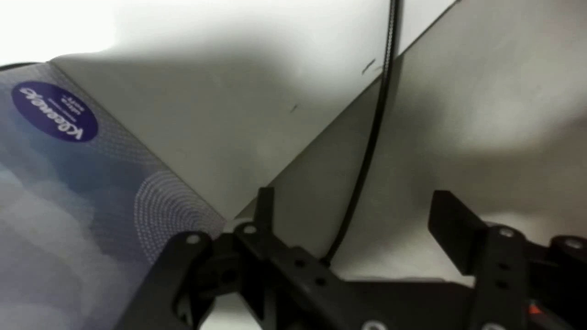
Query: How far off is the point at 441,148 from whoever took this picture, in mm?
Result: Roughly 165 mm from the viewpoint.
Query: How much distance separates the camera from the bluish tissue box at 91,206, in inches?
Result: Looks like 4.8 in.
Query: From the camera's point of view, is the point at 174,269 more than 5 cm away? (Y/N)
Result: Y
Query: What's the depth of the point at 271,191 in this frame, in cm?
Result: 15.0 cm or so.
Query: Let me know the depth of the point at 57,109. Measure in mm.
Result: I'd estimate 139 mm.
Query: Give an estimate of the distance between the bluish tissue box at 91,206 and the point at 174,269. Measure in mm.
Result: roughly 51 mm
